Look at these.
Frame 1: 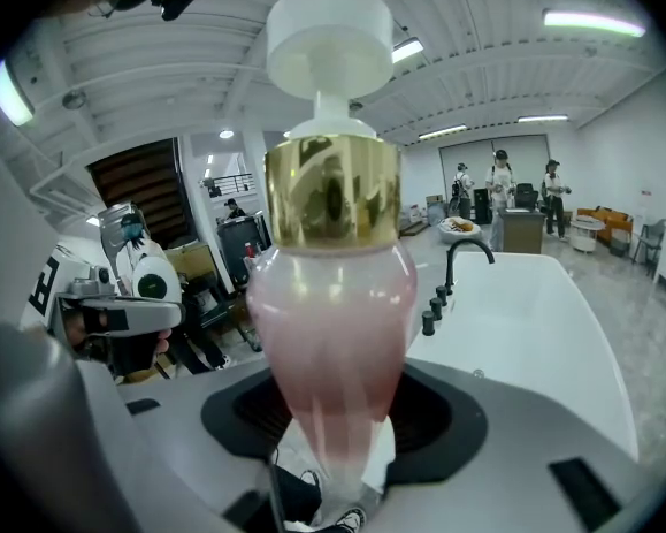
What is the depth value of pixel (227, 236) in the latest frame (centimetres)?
Roughly 229 cm.
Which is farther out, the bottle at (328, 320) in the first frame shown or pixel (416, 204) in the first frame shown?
Pixel (416, 204) in the first frame shown.
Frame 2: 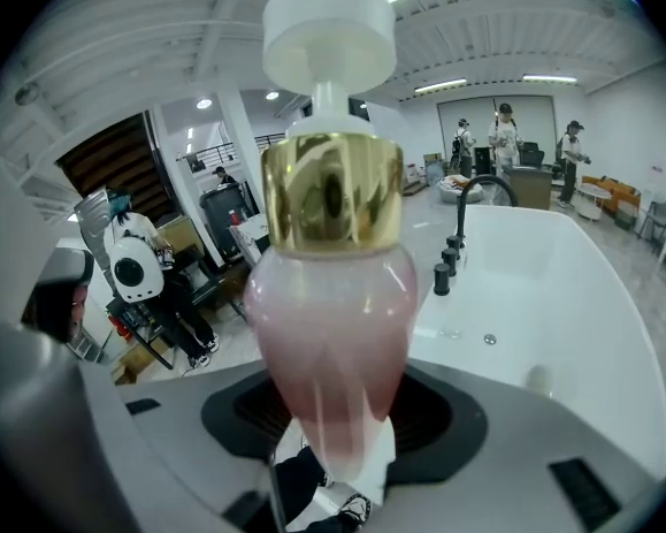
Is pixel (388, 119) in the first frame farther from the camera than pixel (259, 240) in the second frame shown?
Yes.
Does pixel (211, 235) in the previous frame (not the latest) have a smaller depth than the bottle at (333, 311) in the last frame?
No.
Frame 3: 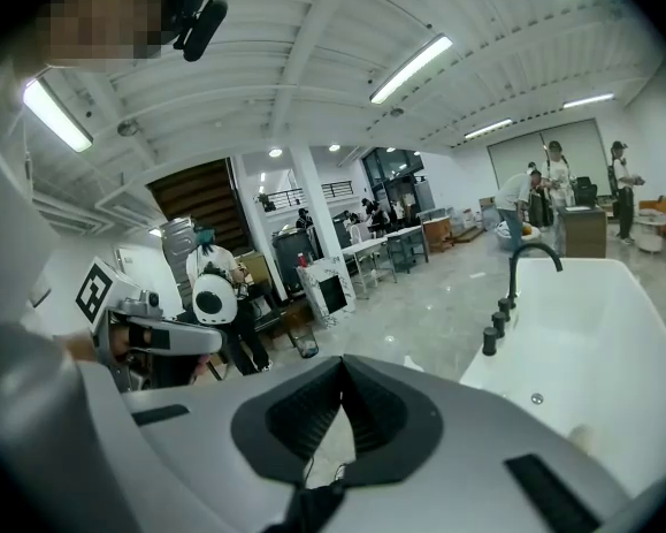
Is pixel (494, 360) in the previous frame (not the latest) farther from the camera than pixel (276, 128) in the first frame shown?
No.
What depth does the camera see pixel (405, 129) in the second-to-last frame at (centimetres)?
Roughly 465 cm.
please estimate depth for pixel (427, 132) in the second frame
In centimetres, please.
Roughly 426 cm.
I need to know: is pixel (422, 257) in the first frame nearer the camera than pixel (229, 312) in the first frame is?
No.
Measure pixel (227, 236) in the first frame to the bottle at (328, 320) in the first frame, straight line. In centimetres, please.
Roughly 274 cm.
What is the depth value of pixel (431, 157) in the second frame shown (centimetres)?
Roughly 442 cm.
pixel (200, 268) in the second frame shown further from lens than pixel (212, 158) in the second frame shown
No.
